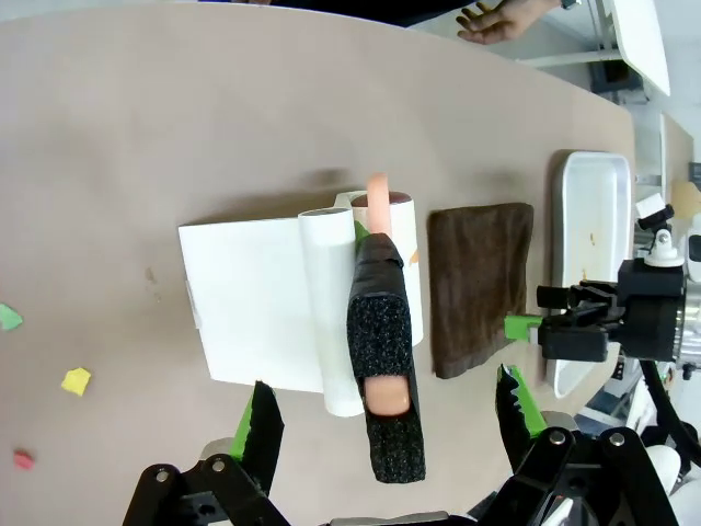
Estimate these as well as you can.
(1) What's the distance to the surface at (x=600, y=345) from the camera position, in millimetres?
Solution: I'd say 269 mm.
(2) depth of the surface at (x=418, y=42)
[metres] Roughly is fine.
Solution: The depth is 0.30 m.
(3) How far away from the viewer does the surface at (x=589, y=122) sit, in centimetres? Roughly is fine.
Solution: About 52 cm from the camera.
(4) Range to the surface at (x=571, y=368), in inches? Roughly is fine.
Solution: 24 in, roughly.
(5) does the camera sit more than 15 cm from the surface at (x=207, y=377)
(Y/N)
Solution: Y
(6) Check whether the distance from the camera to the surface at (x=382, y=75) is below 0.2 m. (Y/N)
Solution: N
